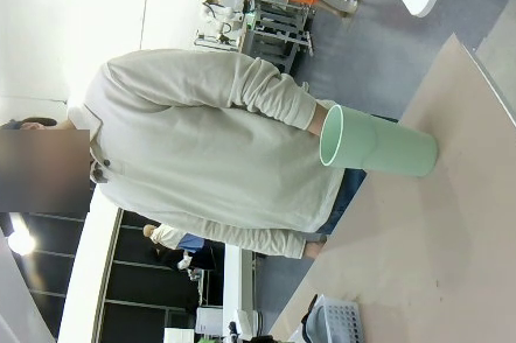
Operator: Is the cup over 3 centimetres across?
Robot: yes
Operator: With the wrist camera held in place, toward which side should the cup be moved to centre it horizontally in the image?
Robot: left
